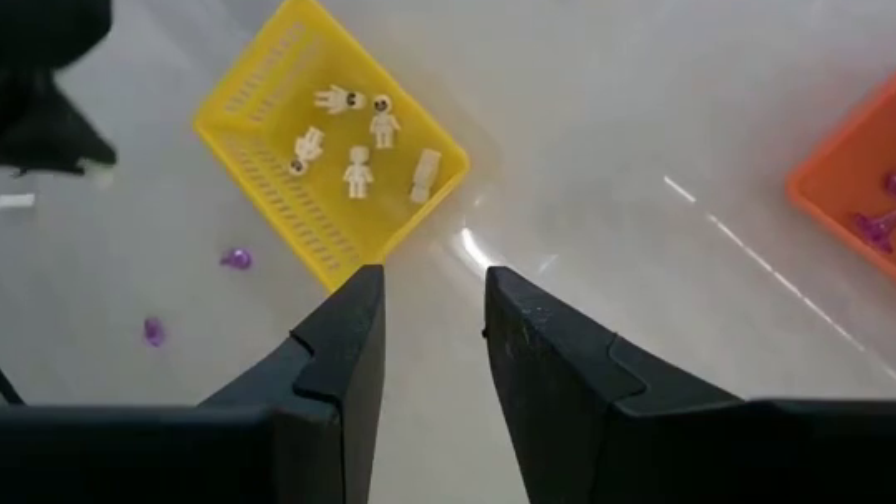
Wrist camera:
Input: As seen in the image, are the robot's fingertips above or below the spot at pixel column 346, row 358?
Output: above
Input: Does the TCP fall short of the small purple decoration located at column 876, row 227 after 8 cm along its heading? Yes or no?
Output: yes
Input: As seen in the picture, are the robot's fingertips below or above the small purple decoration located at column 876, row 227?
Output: below
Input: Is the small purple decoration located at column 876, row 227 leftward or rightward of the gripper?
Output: right
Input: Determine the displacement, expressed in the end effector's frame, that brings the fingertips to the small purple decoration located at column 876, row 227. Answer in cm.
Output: 23.5 right, 5.1 down, 15.6 forward
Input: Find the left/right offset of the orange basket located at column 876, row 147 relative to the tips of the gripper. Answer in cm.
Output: 23.6 right
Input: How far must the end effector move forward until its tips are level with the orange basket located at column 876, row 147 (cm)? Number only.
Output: 17.1
